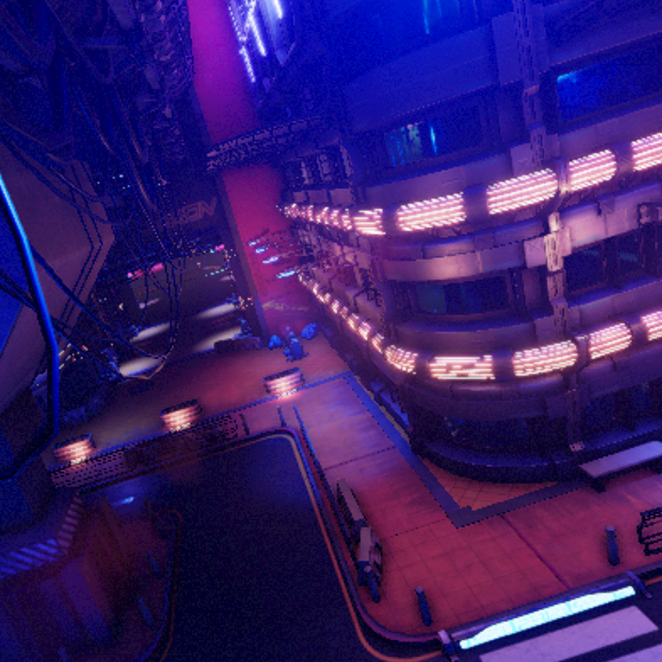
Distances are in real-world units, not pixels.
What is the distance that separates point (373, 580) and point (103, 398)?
2792 cm

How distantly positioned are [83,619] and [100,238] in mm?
11584

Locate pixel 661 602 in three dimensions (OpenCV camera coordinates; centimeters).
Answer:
(744, 625, 1315)

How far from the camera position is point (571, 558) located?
14.6m

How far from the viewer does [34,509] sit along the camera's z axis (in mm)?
14437

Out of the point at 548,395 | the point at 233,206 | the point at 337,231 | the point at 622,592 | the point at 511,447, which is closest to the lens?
the point at 622,592

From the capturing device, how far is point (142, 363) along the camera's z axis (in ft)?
144

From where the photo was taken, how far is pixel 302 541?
17.8 meters

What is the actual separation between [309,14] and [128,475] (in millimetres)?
20512

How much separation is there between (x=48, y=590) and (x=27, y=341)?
7385 mm

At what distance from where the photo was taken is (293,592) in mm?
15646

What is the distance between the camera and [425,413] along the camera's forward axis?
67.1 ft

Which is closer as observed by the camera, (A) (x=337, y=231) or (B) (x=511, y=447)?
(B) (x=511, y=447)

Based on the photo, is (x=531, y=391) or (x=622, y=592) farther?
(x=531, y=391)

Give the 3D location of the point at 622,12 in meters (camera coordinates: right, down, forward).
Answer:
(6.85, -7.61, 14.41)

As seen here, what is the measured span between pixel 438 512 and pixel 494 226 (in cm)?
887

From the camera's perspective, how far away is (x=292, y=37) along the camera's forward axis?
1989cm

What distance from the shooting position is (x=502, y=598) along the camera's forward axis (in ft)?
45.3

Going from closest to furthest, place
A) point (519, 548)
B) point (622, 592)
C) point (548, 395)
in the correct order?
1. point (622, 592)
2. point (519, 548)
3. point (548, 395)

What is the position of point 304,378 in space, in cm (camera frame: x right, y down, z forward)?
(-175, 279, 3135)

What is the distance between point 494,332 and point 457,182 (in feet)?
14.5

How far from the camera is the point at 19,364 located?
1283 cm

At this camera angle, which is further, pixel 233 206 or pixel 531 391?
pixel 233 206
